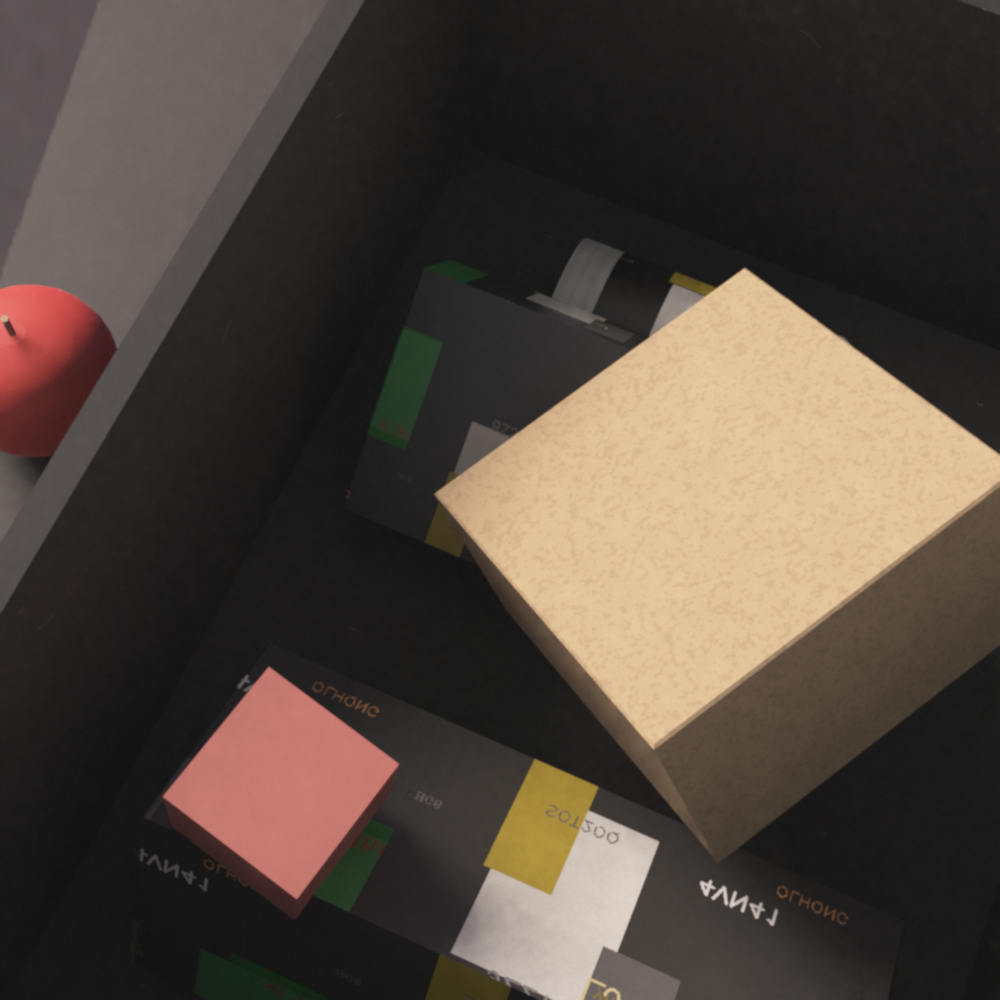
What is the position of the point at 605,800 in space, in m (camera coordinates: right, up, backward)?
(0.031, -0.089, -0.483)

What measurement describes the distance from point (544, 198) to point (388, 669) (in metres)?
0.201

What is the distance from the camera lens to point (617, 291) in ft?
1.851

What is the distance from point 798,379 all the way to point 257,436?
0.607 feet

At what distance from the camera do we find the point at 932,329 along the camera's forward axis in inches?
24.50

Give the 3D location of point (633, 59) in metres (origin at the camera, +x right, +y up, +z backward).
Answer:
(0.046, 0.151, -0.560)

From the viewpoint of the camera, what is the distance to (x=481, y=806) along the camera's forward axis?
472mm

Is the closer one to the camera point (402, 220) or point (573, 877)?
point (573, 877)

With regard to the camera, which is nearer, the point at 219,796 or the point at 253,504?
the point at 219,796

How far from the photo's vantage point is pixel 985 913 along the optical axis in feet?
1.766

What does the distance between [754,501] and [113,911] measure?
0.258m

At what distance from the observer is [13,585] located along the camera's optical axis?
40.0cm

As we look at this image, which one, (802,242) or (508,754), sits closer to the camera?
(508,754)

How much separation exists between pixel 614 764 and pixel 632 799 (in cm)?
1.3

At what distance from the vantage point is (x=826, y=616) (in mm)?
399

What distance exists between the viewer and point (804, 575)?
1.340 feet

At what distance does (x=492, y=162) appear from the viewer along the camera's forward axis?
2.125 ft
